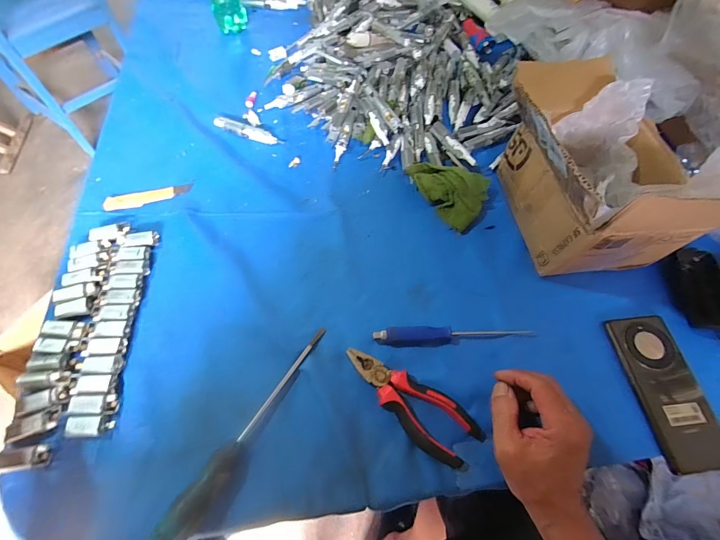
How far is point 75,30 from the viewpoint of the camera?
113.5 cm

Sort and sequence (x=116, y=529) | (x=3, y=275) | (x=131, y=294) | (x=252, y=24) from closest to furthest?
(x=116, y=529) → (x=131, y=294) → (x=252, y=24) → (x=3, y=275)

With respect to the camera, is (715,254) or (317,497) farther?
(715,254)

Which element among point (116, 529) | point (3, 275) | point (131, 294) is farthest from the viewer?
point (3, 275)

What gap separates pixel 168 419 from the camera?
0.36m

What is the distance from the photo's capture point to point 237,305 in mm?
424

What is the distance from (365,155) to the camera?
545 mm

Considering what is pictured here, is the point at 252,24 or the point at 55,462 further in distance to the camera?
the point at 252,24

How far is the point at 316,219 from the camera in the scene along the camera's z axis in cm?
48.2

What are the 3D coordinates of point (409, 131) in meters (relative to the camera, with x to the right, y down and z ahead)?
(0.078, -0.217, 0.541)

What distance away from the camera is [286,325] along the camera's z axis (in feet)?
1.35

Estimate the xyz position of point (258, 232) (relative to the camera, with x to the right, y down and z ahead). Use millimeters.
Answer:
(-139, -51, 471)

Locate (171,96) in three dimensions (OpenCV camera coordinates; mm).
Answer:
(-324, -298, 591)

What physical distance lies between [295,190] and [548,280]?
0.37m

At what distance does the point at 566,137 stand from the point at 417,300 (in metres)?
0.31

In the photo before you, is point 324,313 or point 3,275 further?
point 3,275

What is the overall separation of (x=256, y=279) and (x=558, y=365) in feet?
1.24

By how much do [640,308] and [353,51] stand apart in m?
0.58

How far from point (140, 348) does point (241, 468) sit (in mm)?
182

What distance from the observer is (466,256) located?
46.2 centimetres

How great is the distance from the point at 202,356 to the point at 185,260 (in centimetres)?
13.3

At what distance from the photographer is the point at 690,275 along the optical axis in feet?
1.45

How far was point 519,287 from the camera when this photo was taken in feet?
1.44
